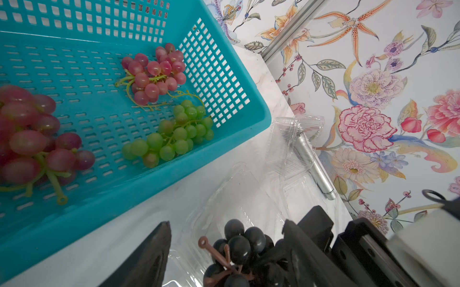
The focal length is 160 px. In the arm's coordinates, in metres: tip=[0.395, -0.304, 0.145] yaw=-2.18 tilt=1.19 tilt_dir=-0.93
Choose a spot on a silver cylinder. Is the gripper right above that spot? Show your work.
Silver cylinder: pixel (313, 169)
Spot straight below the gripper: (156, 245)
Error right in the image ≈ 0.394 m
Error up in the image ≈ 0.189 m
Image right, in the arm's axes = (cos(yaw), sin(yaw)) = (cos(-2.18), sin(-2.18)) = (-0.572, -0.820)
Image up, in the arm's axes = (-sin(yaw), cos(yaw)) = (0.820, -0.572)
Move = error right × image right + error up × image up = 0.394 × (-0.572, -0.820) + 0.189 × (0.820, -0.572) = (-0.070, -0.431) m
Goal = tip + move = (0.395, -0.304) + (-0.070, -0.431) = (0.325, -0.735) m
Length of the move = √((-0.070)² + (-0.431)²) = 0.437 m
Lined up (within 0.02 m)? 0.437 ≥ 0.02, so no
